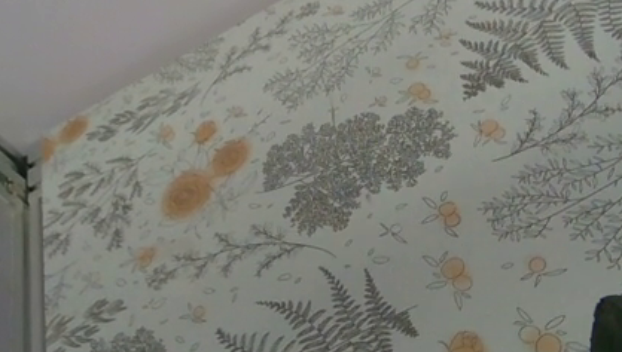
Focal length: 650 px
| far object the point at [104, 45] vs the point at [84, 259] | The point at [104, 45]. |
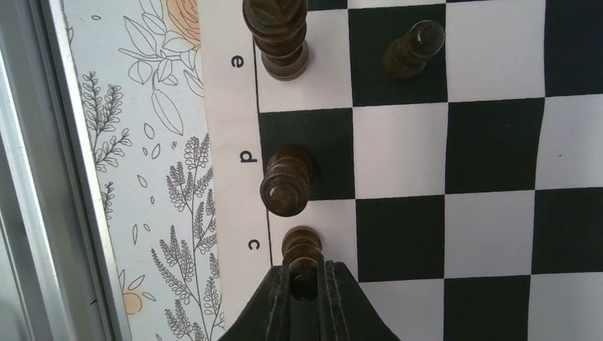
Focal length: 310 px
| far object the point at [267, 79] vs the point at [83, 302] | The point at [83, 302]. |
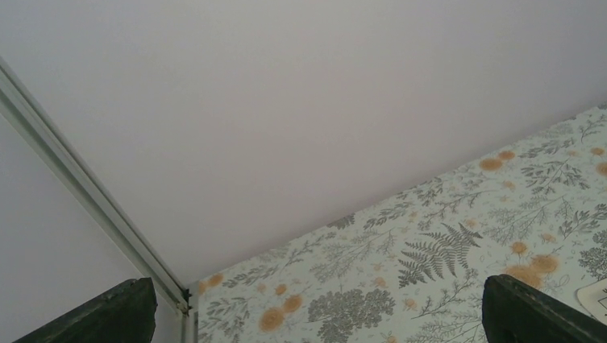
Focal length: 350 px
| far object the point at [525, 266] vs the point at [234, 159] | The point at [234, 159]. |
